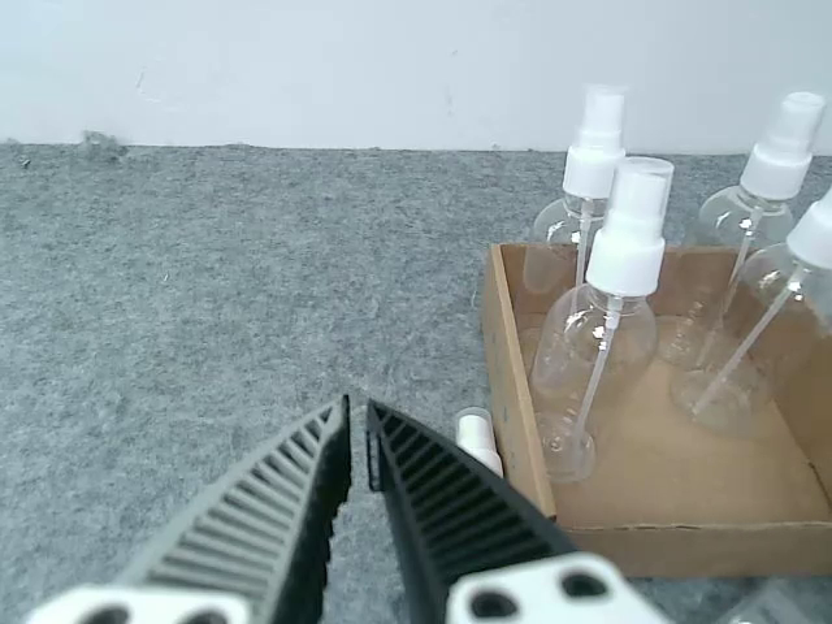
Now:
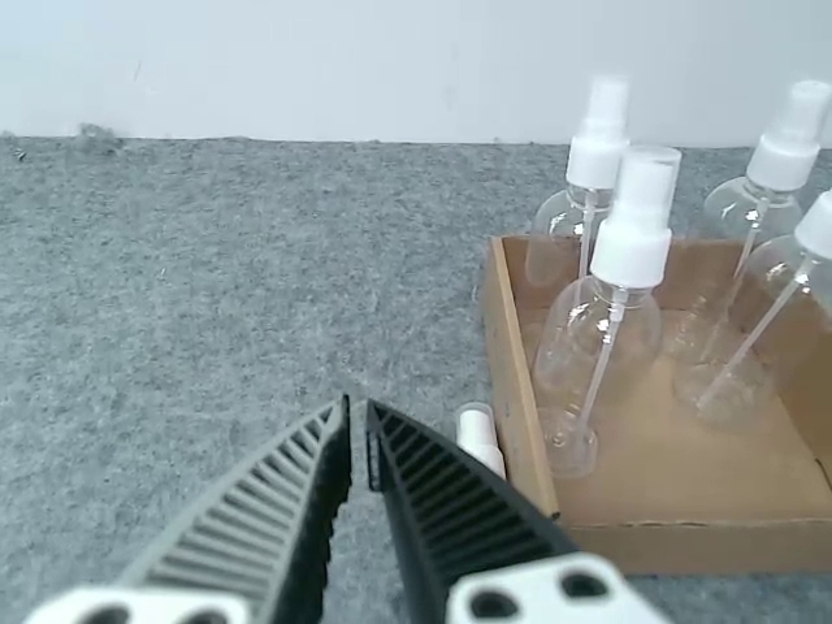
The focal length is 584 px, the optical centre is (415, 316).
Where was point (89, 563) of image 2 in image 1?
[93, 566]
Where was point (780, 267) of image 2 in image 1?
[773, 274]
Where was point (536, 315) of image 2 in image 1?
[534, 320]
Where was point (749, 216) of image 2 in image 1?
[743, 224]
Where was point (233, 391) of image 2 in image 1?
[235, 396]
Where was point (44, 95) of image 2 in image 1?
[48, 103]
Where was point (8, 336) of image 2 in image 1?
[13, 341]
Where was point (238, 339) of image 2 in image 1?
[240, 345]
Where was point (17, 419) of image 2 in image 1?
[23, 423]
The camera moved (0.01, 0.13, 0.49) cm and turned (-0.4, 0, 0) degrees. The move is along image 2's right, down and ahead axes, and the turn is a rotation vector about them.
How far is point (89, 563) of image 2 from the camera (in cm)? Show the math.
Match in image 1: (93, 566)
Lens distortion: small
With the camera's turn undone = (93, 566) rotated by (0.4, 0, 0) degrees = (94, 561)
Shift in x = 94 - 89 = 5 px, too small to triangulate
Depth ~ 24.5 cm
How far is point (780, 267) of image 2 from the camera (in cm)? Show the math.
Match in image 1: (773, 274)
Lens distortion: small
With the camera's turn undone = (773, 274) rotated by (0.4, 0, 0) degrees = (773, 270)
Shift in x = 773 - 780 = -7 px, too small to triangulate
Depth ~ 26.4 cm
